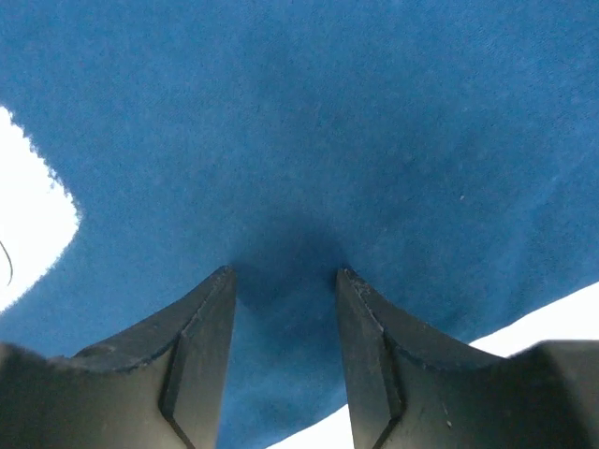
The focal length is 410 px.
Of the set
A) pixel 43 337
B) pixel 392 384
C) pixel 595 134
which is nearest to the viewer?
pixel 392 384

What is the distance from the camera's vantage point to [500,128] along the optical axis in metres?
0.125

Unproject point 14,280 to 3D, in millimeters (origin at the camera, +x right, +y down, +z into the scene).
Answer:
(-112, 22, 156)

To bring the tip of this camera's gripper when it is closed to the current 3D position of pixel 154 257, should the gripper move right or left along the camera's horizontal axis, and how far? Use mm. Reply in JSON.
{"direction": "left", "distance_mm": 48}

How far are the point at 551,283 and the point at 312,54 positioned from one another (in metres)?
0.113

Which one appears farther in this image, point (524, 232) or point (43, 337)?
point (43, 337)

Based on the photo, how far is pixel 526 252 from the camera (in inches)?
5.49

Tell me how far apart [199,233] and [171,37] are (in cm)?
6.4

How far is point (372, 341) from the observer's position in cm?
8.0

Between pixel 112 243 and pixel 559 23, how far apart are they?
0.522 ft

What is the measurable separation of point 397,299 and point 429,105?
0.068 metres

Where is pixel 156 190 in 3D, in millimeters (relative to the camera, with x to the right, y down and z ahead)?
(-49, -12, 140)

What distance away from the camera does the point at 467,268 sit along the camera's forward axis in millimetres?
143

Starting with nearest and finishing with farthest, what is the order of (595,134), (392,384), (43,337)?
(392,384) < (595,134) < (43,337)

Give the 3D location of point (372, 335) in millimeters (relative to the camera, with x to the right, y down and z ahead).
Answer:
(15, 23, 83)

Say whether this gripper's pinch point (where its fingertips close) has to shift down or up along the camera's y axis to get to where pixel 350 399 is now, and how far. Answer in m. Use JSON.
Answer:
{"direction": "down", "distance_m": 0.029}

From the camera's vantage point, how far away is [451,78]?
0.121 metres

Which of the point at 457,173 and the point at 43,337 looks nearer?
the point at 457,173

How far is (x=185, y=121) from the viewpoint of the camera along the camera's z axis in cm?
13.1

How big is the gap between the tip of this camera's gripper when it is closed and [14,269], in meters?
0.105

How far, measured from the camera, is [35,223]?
0.147m

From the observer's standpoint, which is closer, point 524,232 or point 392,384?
point 392,384

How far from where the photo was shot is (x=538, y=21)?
0.376 feet

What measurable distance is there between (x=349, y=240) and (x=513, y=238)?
0.055 meters

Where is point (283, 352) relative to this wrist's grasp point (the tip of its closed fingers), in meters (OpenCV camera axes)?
(-0.001, 0.032, 0.010)

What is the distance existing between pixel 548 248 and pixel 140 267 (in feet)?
0.475

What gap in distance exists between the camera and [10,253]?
0.498ft
